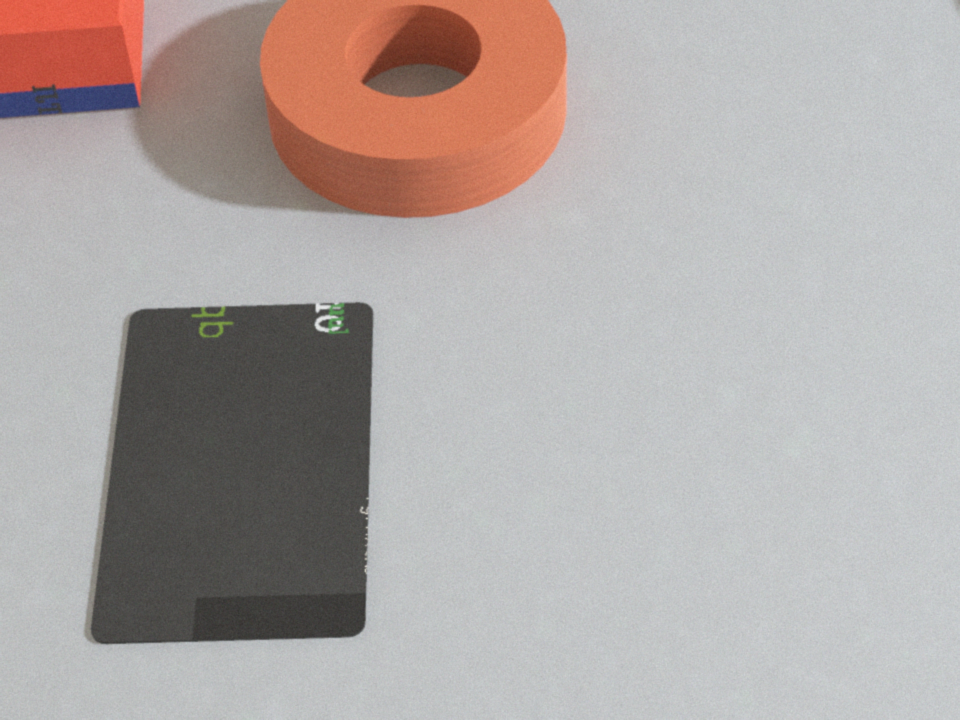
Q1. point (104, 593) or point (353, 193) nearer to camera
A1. point (104, 593)

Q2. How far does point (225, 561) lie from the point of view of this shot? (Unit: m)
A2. 0.410

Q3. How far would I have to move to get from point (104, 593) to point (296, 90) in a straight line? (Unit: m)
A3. 0.130

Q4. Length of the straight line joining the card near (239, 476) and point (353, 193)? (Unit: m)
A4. 0.079

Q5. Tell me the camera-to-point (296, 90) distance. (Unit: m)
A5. 0.470

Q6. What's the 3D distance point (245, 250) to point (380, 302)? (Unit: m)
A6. 0.035

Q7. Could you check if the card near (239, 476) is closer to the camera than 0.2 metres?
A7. No

